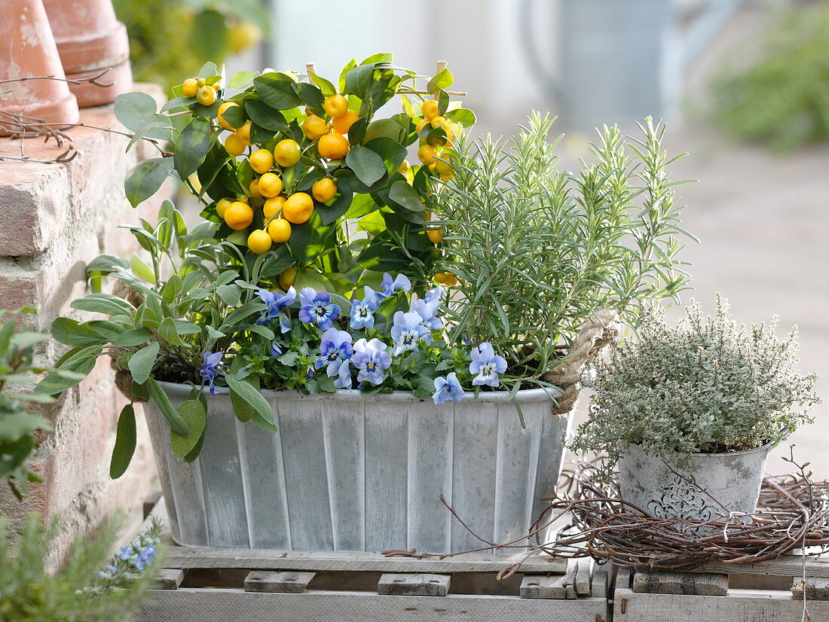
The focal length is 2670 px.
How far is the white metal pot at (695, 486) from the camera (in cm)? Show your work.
Edge pixels: (619, 483), (762, 480)
Physical span: about 13.8 cm
Span in pixels = sqrt((762 - 619)^2 + (483 - 480)^2) = 143 px
Distance = focal length * physical span / span in pixels = 2670 * 13.8 / 143 = 257.7 cm
